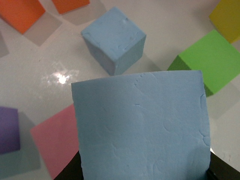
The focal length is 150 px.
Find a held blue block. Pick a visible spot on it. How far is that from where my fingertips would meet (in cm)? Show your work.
Where the fingertips would meet: pixel (133, 123), depth ≈ 10.2 cm
Held blue block: pixel (143, 127), depth ≈ 6.3 cm
Forward = object depth - fingertip depth = 6.3 - 10.2 = -3.9 cm
Right of the fingertips ≈ 0.1 cm
Down from the fingertips ≈ -0.6 cm
Distance = √(forward² + right² + down²) = √((-3.9)² + 0.1² + (-0.6)²) = 3.9 cm
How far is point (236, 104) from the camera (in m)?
0.23
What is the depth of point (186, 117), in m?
0.06
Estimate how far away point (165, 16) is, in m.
0.27
